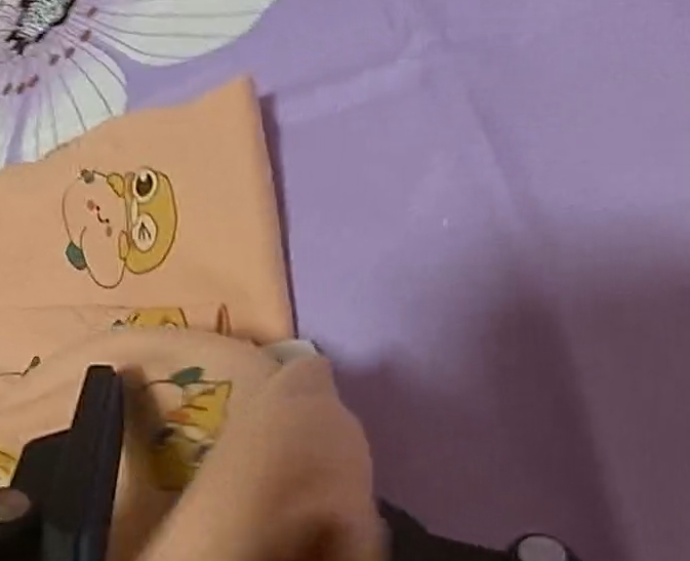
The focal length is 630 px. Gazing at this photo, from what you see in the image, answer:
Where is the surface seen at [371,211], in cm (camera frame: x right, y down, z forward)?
(0.7, -1.8, 17.1)

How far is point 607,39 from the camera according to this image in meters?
0.168

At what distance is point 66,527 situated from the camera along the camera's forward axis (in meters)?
0.075

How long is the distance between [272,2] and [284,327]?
124 mm

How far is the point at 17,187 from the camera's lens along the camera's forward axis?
20.5 cm

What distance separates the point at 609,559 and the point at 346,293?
0.095 m

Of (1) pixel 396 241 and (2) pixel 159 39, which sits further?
(2) pixel 159 39

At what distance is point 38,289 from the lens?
0.183 metres

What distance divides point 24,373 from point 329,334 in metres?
0.095

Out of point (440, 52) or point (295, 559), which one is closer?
point (295, 559)

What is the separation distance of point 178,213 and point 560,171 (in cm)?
10.5

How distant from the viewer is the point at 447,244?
6.36 inches

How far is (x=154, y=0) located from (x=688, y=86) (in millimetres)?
204

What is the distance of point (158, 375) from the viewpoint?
146mm

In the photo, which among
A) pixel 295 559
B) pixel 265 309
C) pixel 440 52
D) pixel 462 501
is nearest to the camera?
pixel 295 559

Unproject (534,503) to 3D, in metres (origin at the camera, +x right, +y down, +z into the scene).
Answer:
(0.045, 0.050, 0.133)

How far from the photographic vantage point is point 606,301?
0.145 metres

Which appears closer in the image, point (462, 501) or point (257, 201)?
point (462, 501)

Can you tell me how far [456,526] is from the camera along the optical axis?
136mm

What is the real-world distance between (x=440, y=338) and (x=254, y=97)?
0.286 ft

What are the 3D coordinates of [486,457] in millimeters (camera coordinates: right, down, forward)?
(34, 41, 140)

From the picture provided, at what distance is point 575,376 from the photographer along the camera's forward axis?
0.141 m

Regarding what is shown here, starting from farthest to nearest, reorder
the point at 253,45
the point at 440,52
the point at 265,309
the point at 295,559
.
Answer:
1. the point at 253,45
2. the point at 440,52
3. the point at 265,309
4. the point at 295,559
